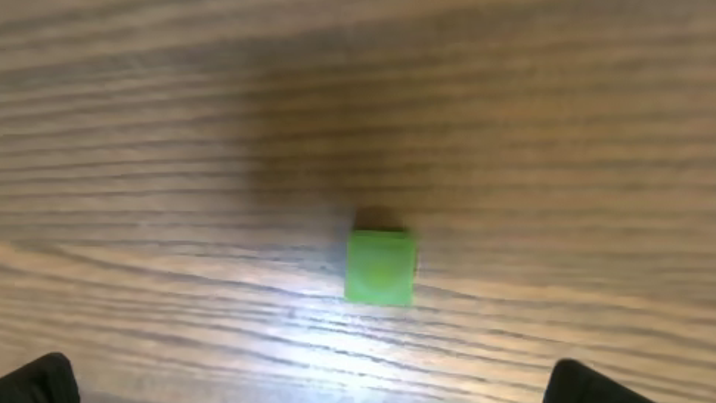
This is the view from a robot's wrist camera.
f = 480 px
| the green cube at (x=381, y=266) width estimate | 2.7 centimetres |
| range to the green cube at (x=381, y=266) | 19.7 centimetres |
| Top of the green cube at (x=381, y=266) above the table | 2.5 centimetres |
